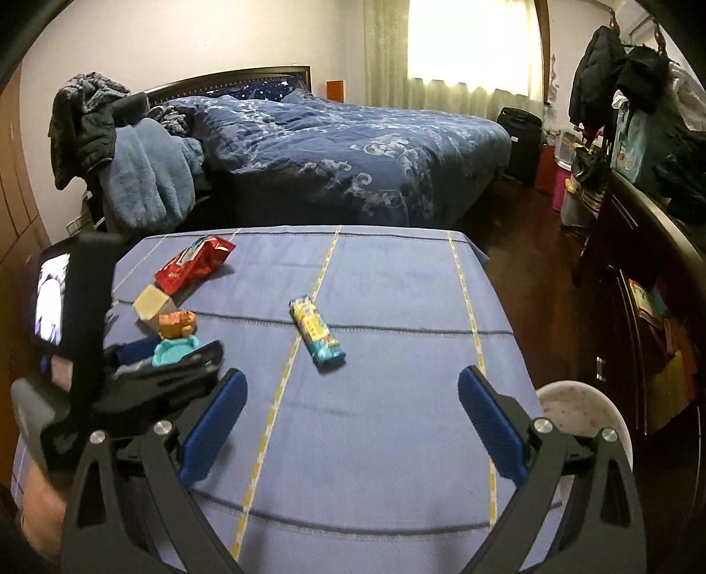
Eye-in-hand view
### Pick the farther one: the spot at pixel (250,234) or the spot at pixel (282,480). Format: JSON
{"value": "spot at pixel (250,234)"}

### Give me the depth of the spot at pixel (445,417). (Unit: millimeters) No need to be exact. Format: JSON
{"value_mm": 173}

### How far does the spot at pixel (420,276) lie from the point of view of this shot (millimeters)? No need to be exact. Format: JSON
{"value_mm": 293}

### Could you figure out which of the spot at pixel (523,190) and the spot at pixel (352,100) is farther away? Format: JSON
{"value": "spot at pixel (352,100)"}

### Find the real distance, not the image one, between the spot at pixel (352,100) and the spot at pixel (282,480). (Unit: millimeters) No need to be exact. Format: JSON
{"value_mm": 3625}

